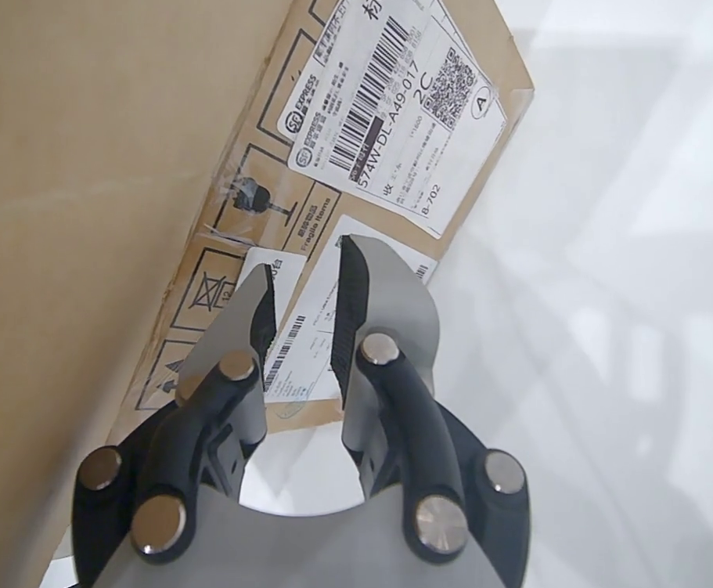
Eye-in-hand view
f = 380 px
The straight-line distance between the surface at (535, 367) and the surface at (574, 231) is 2.8 inches.
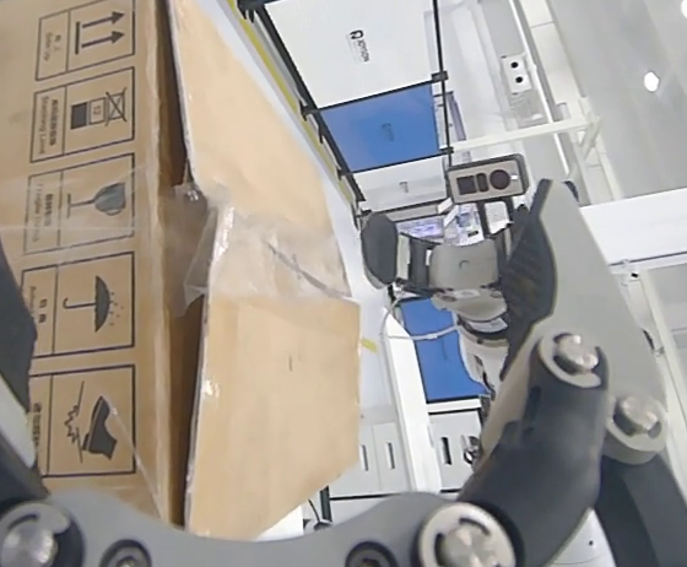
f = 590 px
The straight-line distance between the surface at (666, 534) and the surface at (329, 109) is 174.9 inches.
